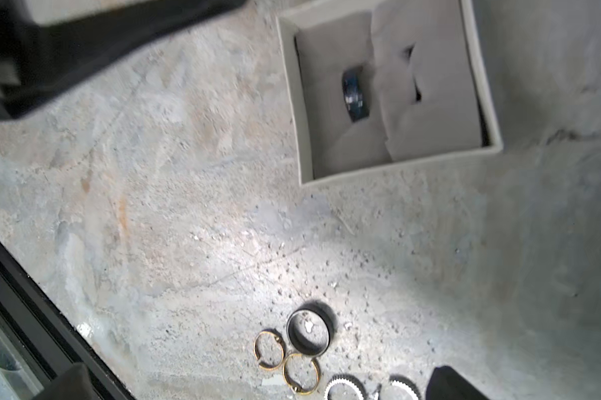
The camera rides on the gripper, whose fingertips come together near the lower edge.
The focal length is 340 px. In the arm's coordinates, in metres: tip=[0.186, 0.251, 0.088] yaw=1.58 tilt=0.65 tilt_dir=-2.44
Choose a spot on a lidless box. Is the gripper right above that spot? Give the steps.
Lidless box: pixel (397, 165)
Spot straight below the gripper: (330, 303)
Offset right in the image ≈ 0.033 m
Offset up in the image ≈ 0.064 m
Image right, in the arm's axes = (cos(yaw), sin(yaw)) = (cos(1.58), sin(1.58)) = (-0.009, 1.000)
Image up, in the arm's axes = (-sin(yaw), cos(yaw)) = (-1.000, -0.009)
Move = offset right × image right + offset up × image up = 0.033 × (-0.009, 1.000) + 0.064 × (-1.000, -0.009) = (-0.064, 0.032) m
Target = tip + move = (0.186, 0.251) + (-0.064, 0.032) = (0.122, 0.283) m
Length of the move = √((-0.064)² + 0.032²) = 0.072 m
Lined up (within 0.02 m)? 0.072 ≥ 0.02, so no
